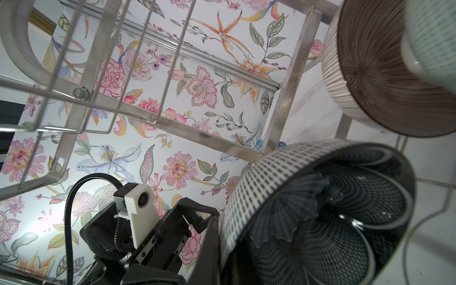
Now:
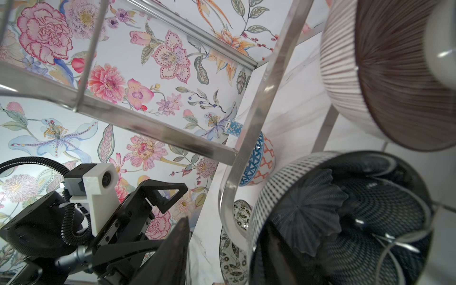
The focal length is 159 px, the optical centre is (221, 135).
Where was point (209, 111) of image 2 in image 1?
[235, 132]
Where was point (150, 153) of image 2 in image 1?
[183, 173]
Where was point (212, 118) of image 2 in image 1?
[239, 138]
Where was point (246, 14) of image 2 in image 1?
[265, 44]
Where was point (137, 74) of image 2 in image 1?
[172, 104]
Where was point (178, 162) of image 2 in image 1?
[207, 182]
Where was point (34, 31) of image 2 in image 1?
[101, 79]
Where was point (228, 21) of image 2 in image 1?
[250, 52]
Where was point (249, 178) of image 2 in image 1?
hidden
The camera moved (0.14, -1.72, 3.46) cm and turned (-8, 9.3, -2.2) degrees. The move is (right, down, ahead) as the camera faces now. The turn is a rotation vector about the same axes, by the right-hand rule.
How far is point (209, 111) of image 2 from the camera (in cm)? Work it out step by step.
Same point in image 1: (235, 132)
Lens distortion: small
With the camera's turn undone = (235, 132) rotated by (8, -9.3, 2.2) degrees = (210, 110)
Parallax in x = 210 - 209 = 1 px, too small to triangulate
Depth by eye ~ 67.9 cm
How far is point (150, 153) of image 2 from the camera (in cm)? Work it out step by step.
Same point in image 1: (183, 173)
Lens distortion: small
With the camera's turn undone = (183, 173) rotated by (8, -9.3, 2.2) degrees = (155, 149)
Parallax in x = 155 - 150 = 5 px, too small to triangulate
Depth by eye ~ 64.2 cm
